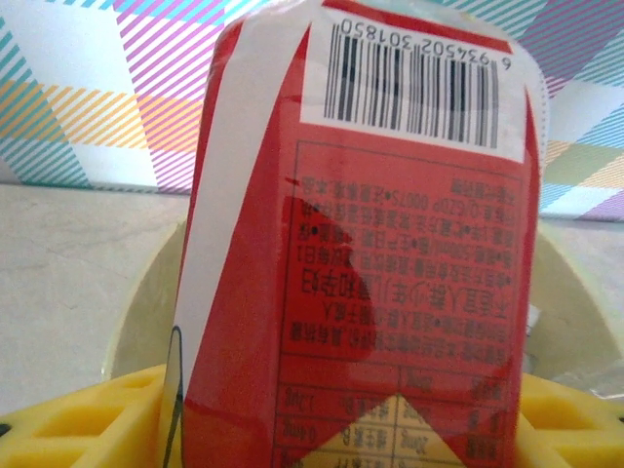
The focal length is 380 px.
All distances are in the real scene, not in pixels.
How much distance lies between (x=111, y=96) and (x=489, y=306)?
1.386ft

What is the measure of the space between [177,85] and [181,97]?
1.6cm

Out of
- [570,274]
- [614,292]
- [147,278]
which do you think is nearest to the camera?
[147,278]

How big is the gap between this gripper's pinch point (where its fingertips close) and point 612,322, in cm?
20.5

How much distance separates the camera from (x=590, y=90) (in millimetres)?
405

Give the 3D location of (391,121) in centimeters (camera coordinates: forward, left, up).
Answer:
(6.0, -1.3, 1.8)

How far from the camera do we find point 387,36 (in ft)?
0.198

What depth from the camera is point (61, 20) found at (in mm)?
311

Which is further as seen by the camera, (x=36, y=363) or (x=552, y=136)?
(x=552, y=136)

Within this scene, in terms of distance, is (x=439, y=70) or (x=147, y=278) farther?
(x=147, y=278)

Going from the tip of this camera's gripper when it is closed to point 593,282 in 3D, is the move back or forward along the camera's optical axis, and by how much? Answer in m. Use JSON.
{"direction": "forward", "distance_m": 0.127}

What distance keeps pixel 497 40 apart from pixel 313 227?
0.043 metres

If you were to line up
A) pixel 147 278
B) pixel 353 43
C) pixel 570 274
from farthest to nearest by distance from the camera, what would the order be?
pixel 570 274, pixel 147 278, pixel 353 43

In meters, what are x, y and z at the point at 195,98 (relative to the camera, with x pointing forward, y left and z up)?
(0.392, 0.114, 0.140)

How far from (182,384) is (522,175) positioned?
0.066 metres

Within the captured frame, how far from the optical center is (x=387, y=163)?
0.060m

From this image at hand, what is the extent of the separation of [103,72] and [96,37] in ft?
0.123

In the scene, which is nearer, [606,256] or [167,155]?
[167,155]

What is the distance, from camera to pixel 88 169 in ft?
1.584

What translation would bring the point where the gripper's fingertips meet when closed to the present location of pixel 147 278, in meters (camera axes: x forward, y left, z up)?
(0.086, 0.075, 0.015)

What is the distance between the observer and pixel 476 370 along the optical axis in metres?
0.059

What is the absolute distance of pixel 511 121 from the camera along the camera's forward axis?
6.2 cm

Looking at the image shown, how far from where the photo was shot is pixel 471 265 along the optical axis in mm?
61

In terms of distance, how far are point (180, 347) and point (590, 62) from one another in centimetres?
47.0

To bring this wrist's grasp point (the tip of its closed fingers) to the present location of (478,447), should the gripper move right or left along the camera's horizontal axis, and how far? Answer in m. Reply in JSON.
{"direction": "right", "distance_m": 0.025}

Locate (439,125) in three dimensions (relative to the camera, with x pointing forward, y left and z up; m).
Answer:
(0.061, -0.021, 0.018)

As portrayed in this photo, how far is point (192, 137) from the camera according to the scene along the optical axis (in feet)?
1.452
